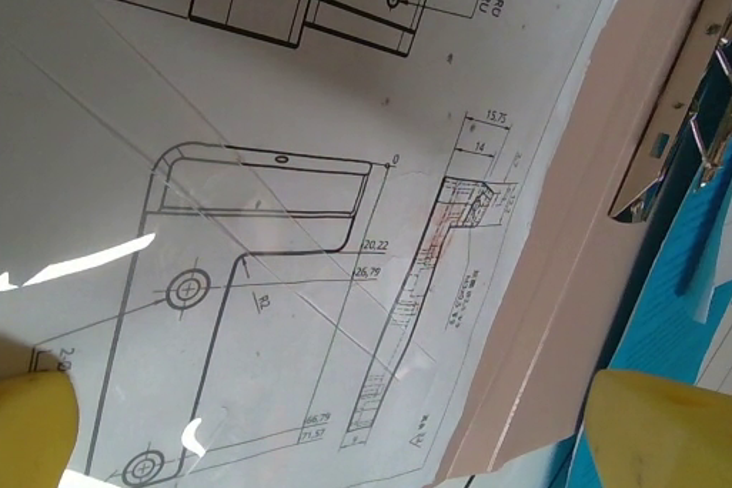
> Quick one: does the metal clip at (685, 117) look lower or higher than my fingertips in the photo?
Higher
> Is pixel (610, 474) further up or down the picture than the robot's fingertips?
Down
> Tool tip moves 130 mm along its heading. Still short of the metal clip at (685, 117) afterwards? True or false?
False
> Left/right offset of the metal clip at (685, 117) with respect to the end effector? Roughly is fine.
Right by 11 cm
